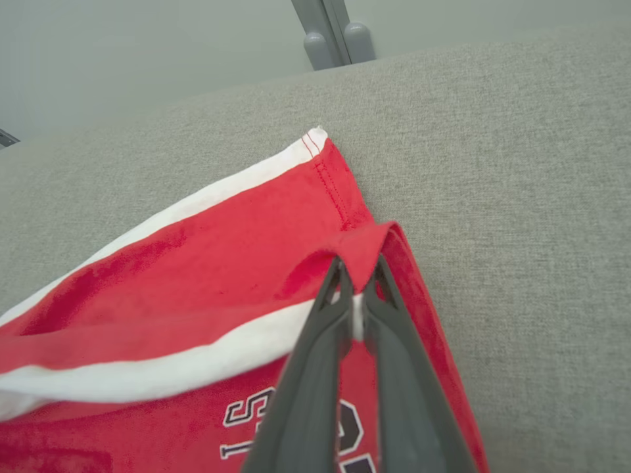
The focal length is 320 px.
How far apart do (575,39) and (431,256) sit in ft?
0.57

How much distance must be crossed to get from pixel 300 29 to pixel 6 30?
22.70 inches

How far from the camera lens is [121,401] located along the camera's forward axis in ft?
0.49

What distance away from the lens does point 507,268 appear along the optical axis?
0.447ft

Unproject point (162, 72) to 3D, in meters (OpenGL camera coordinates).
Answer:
(-0.297, 0.319, -0.652)

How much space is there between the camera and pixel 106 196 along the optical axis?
270 mm

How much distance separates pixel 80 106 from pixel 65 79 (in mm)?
83

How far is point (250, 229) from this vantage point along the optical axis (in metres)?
0.20

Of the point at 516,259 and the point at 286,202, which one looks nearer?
the point at 516,259

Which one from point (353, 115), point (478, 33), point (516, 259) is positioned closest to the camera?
point (516, 259)

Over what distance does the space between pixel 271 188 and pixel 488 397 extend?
156mm

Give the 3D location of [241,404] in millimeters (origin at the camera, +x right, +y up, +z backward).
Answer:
(-31, -71, -140)

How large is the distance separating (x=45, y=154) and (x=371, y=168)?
1.195ft

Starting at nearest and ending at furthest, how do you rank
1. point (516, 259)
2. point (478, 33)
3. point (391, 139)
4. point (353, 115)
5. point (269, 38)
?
1. point (516, 259)
2. point (391, 139)
3. point (353, 115)
4. point (478, 33)
5. point (269, 38)

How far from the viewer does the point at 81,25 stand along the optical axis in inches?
23.11

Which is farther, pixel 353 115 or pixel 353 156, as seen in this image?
pixel 353 115

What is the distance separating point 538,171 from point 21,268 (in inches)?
14.43

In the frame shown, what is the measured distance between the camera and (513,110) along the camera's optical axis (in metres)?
0.17

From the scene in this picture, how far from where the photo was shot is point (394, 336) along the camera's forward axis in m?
0.07

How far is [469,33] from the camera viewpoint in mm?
453

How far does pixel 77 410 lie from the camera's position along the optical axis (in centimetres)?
16.8

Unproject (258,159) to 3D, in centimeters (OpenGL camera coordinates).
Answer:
(-3.8, 5.2, -22.4)

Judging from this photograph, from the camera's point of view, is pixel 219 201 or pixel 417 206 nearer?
pixel 417 206
